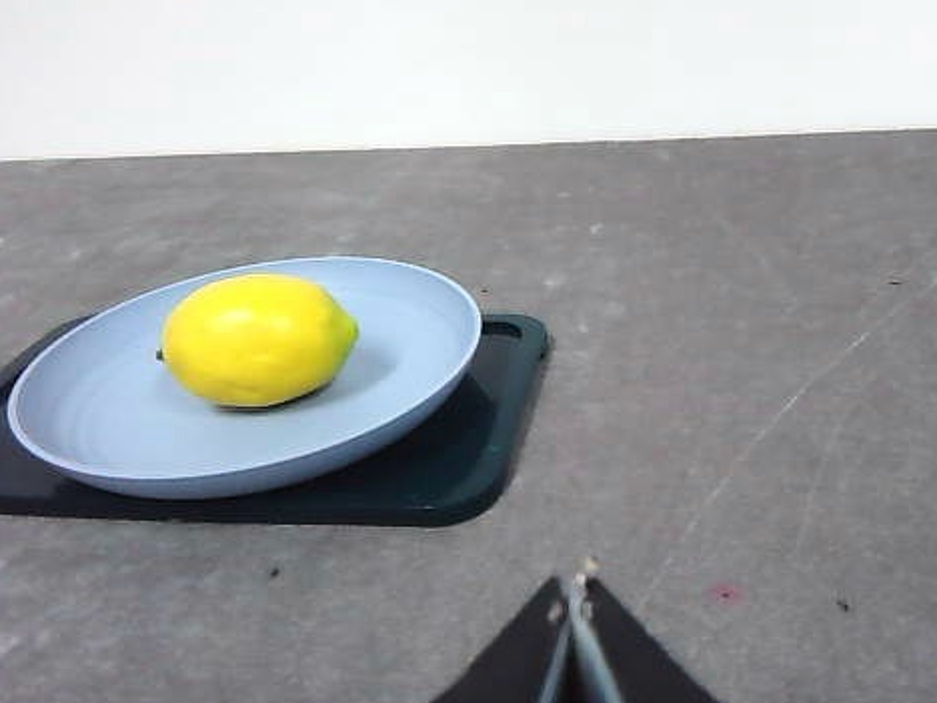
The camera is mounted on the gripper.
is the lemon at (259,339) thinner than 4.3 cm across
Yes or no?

No.

